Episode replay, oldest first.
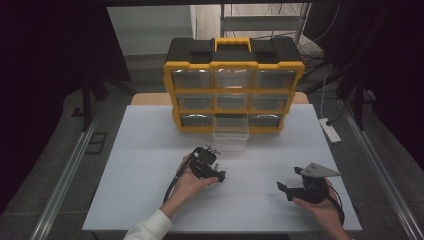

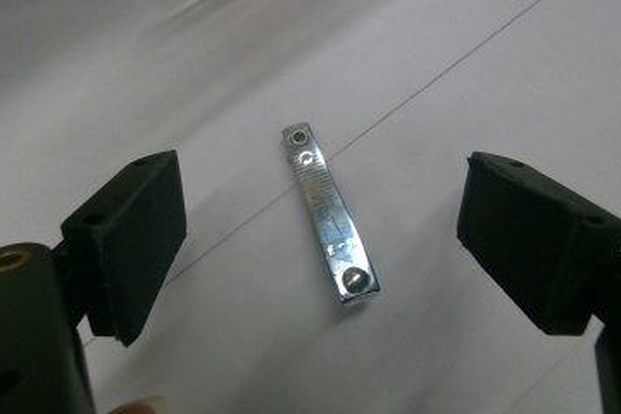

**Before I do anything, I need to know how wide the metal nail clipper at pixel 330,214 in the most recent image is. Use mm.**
Approximately 11 mm

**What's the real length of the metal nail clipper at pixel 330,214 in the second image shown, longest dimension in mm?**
Approximately 58 mm

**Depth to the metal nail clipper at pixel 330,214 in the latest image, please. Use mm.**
Approximately 113 mm

